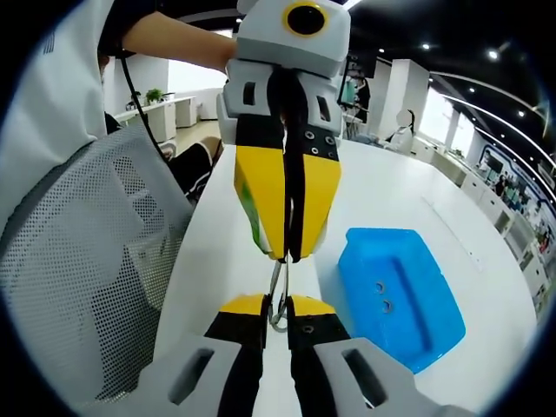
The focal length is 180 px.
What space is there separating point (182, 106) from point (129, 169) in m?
4.117

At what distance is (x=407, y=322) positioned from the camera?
0.149 m

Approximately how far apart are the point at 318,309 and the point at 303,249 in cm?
3.6

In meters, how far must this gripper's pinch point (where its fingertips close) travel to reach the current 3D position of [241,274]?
0.082

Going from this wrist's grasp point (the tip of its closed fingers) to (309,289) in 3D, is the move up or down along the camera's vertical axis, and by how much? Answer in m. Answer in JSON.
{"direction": "down", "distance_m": 0.023}

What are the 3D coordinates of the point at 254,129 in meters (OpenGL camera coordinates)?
(-0.012, 0.040, -0.082)

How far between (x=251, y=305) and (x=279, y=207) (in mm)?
53

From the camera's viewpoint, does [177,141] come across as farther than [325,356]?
Yes

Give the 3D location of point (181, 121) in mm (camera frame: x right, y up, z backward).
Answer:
(-2170, 2020, -3264)

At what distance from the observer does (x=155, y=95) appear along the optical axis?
7.645 ft

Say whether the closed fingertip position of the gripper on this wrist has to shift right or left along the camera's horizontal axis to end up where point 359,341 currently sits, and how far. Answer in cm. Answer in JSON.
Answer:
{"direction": "right", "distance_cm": 2.6}

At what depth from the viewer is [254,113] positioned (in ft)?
0.276

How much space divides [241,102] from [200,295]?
0.175 m

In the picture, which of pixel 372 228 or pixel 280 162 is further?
pixel 372 228

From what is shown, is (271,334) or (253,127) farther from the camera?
(271,334)

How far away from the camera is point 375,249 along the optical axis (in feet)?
0.704

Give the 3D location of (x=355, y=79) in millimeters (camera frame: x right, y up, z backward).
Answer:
(823, 1441, -1472)

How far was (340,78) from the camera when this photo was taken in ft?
4.961

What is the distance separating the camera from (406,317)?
6.09 inches

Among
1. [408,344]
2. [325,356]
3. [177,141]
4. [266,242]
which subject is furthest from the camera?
[177,141]

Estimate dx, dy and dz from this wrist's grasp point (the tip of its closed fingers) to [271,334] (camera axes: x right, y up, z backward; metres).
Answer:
(-0.012, -0.051, -0.018)

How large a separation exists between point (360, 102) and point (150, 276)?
8.028ft

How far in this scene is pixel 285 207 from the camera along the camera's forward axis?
3.13 inches

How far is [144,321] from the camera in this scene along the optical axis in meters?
0.143

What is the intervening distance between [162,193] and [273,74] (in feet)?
0.701

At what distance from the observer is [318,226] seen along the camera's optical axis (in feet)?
0.263

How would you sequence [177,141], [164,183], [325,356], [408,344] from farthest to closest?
[177,141] → [164,183] → [408,344] → [325,356]
